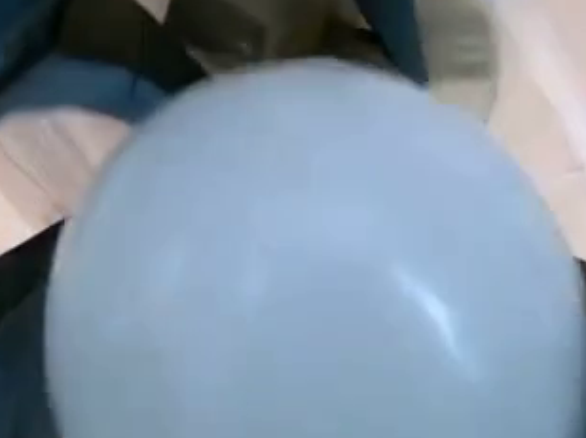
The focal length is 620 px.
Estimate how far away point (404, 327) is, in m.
0.062
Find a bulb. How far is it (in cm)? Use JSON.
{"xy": [321, 273], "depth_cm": 6.2}
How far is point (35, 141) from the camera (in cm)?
22.1
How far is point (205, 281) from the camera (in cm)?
6.4
